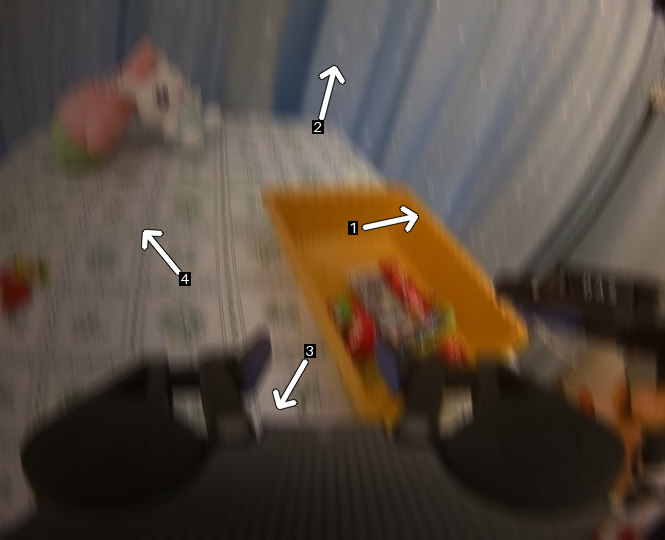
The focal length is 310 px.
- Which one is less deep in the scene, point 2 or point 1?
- Point 1
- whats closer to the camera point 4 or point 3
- Point 3
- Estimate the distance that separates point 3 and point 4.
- 25.1 centimeters
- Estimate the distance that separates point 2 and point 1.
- 49.6 centimeters
